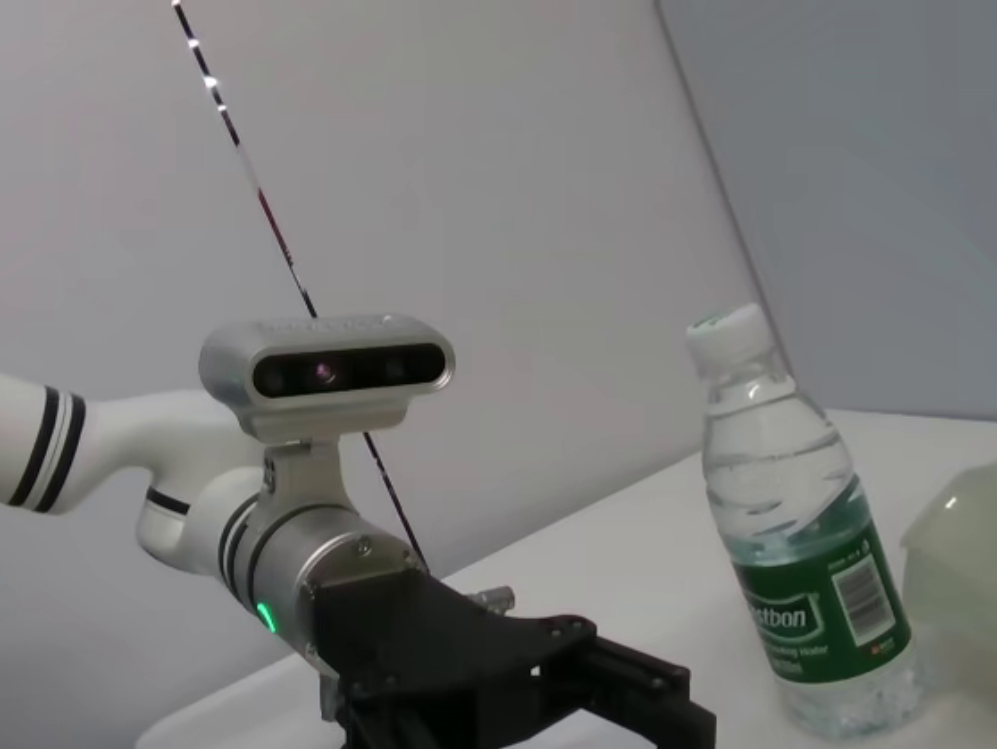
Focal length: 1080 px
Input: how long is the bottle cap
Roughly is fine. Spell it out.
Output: Three centimetres.
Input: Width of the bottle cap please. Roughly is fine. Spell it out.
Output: Two centimetres.
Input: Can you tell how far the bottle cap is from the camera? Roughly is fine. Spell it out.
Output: Forty-two centimetres.
